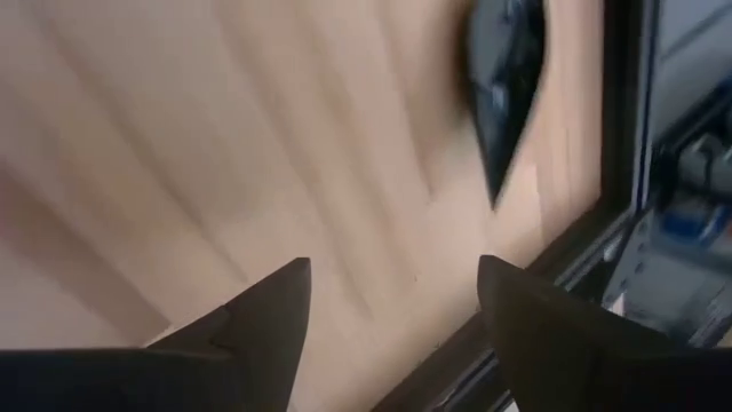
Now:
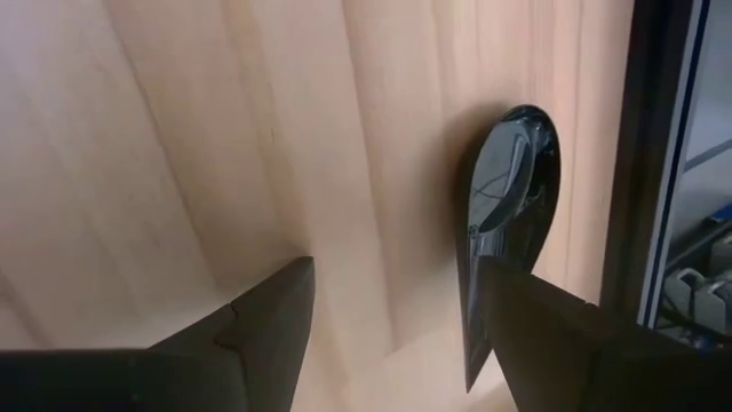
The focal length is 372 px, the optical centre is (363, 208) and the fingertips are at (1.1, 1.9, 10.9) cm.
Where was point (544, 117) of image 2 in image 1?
out of view
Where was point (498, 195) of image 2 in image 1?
[496, 51]
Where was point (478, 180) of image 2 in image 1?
[478, 40]
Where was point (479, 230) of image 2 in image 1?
[485, 86]
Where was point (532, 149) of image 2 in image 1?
[523, 7]
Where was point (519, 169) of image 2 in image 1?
[514, 26]
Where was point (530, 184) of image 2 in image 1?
[523, 36]
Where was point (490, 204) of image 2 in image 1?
[491, 60]
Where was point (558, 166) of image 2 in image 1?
[546, 21]
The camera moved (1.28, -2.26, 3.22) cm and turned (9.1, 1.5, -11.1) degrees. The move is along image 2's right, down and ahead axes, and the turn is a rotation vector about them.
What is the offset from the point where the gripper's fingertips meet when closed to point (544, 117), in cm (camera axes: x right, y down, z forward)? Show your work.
Match in image 1: out of view, so can't triangulate
Depth by eye ≈ 12.6 cm
Right of the camera = (x - centre x) · depth / focal length = (544 - 363) · 12.6 / 372 = 6.1 cm
Down from the camera = (y - centre y) · depth / focal length = (117 - 208) · 12.6 / 372 = -3.1 cm
Offset = (right, down, depth) - fingertips = (6.1, -3.1, 12.6) - (1.1, 1.9, 10.9) = (5.0, -5.0, 1.7) cm
Between the fingers? no
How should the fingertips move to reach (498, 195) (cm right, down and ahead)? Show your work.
Match in image 1: (496, 51)
Lens distortion: small
With the camera's turn undone = (496, 51) rotated by (-9.1, -1.5, 11.1) degrees = (500, 143)
Disparity in y = 143 - 195 = -52 px
Pixels from centre = 143 - 208 = -65 px
Depth = (focal length · move down - pixels from centre · move ahead) / disparity = (372 · (-2.26) - (-65) · 3.22) / (-52) = (-840.72 - (-209.3)) / (-52) = -631.42 / (-52) = 12.1 cm
Right of the camera = (x - centre x) · depth / focal length = (498 - 363) · 12.1 / 372 = 4.4 cm
Down from the camera = (y - centre y) · depth / focal length = (195 - 208) · 12.1 / 372 = -0.4 cm
Offset = (right, down, depth) - fingertips = (4.4, -0.4, 12.1) - (1.1, 1.9, 10.9) = (3.3, -2.3, 1.2) cm
Between the fingers? no
